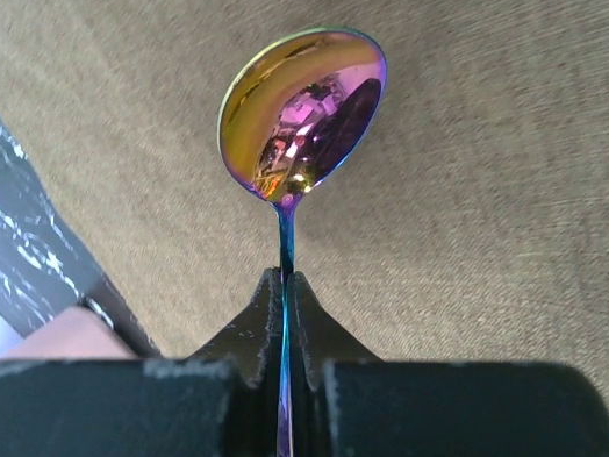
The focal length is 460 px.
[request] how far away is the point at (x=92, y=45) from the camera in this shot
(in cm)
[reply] 16.5 cm
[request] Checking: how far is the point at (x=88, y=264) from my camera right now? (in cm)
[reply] 28.8 cm
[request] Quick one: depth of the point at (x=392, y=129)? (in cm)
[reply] 12.2 cm
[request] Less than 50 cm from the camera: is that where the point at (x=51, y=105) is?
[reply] yes
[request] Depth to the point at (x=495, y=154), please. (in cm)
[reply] 11.2 cm
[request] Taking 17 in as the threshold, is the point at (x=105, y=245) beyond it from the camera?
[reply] no
